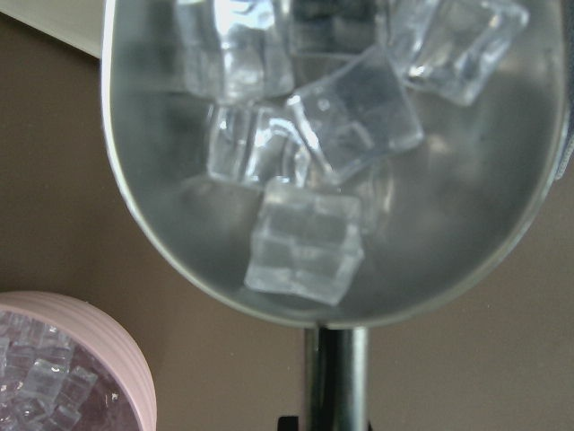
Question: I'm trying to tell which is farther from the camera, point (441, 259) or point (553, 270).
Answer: Point (553, 270)

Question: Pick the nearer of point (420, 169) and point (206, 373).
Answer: Point (420, 169)

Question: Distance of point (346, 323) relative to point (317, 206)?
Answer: 6.0cm

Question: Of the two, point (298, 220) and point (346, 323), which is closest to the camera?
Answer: Point (346, 323)

